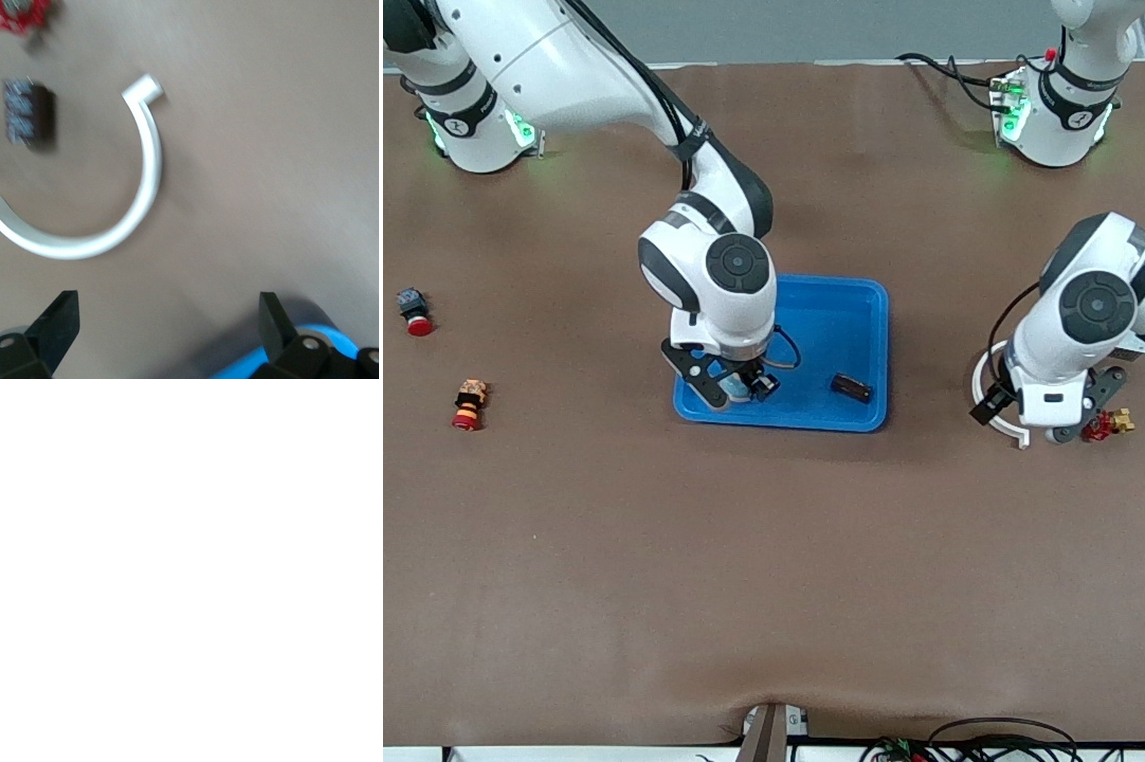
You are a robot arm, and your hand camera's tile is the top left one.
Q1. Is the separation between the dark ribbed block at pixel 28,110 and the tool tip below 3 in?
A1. No.

